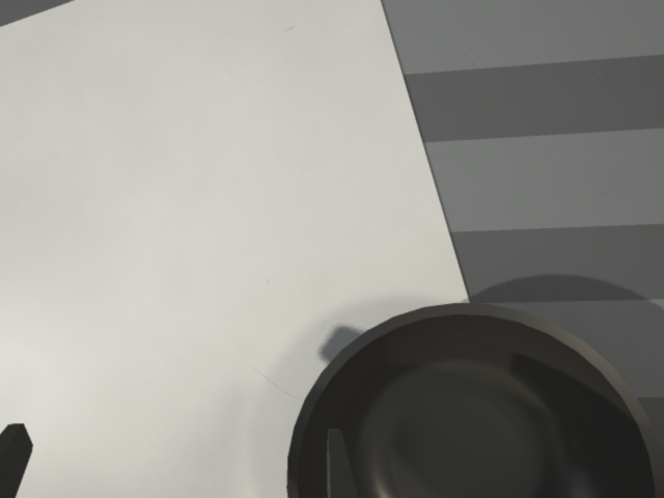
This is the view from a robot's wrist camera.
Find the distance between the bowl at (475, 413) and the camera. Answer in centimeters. 17.6 cm.
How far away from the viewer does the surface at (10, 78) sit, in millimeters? 199 mm.
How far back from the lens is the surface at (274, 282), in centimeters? 18.7 cm.
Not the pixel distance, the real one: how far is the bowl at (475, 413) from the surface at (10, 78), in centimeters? 19.2 cm.
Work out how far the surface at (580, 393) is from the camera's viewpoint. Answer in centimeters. 16.2 cm.
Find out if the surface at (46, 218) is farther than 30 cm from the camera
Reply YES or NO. NO.
